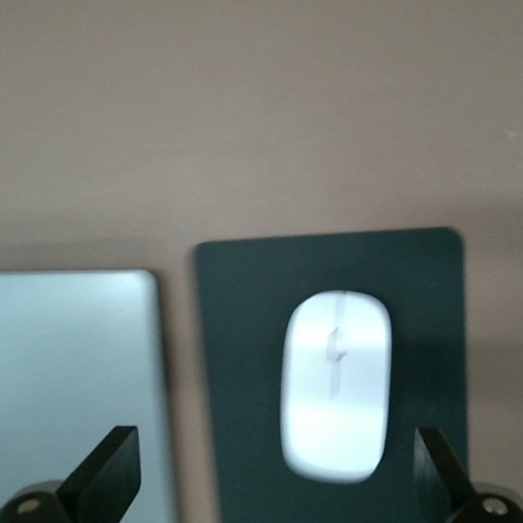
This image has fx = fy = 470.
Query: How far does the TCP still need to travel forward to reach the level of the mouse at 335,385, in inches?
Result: Approximately 4.2 in.
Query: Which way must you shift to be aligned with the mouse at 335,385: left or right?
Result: I'd say right.
